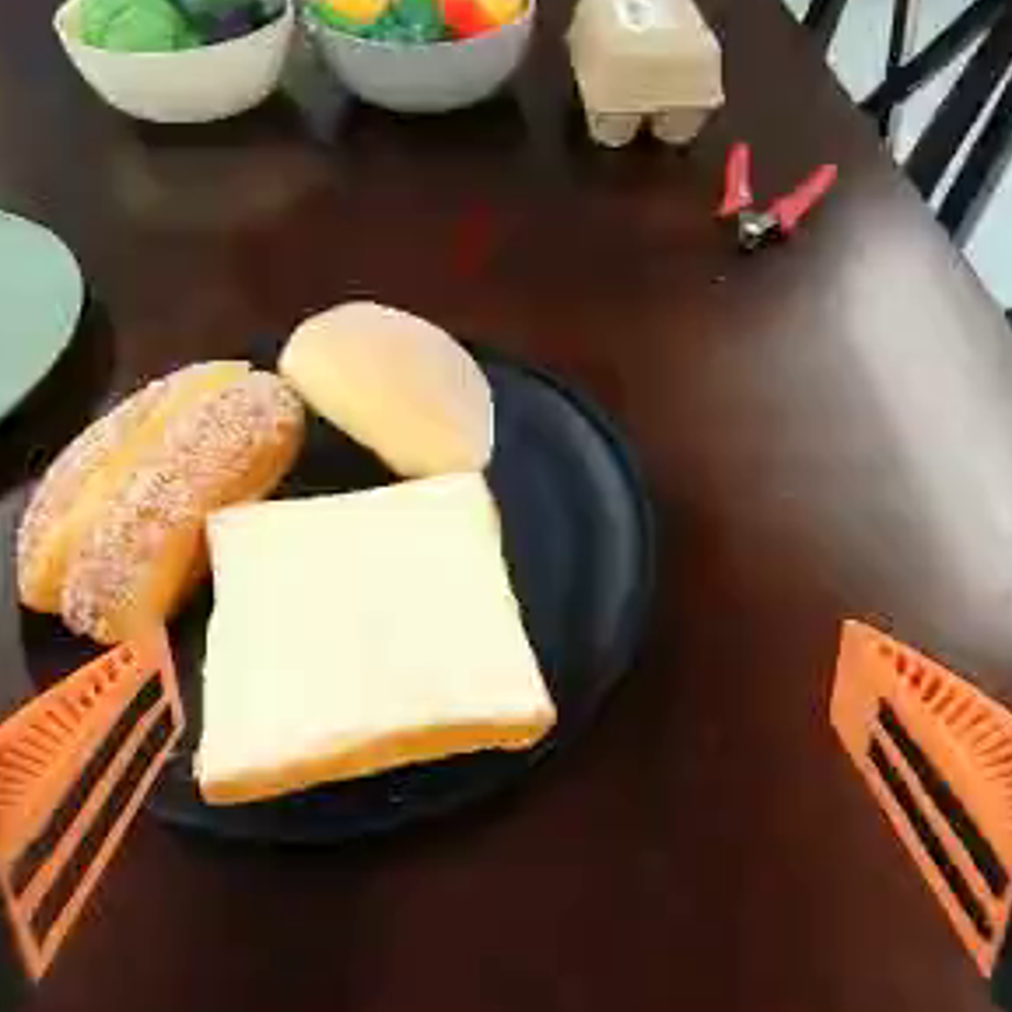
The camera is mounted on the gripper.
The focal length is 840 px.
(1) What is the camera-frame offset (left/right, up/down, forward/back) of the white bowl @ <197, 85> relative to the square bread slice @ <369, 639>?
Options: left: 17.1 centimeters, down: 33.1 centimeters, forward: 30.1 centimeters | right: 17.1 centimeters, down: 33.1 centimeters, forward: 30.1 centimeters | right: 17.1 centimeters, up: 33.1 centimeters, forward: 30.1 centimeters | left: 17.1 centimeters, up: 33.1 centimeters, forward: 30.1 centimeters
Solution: left: 17.1 centimeters, up: 33.1 centimeters, forward: 30.1 centimeters
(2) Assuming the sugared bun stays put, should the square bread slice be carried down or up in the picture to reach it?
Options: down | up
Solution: up
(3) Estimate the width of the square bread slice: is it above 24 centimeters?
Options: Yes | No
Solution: No
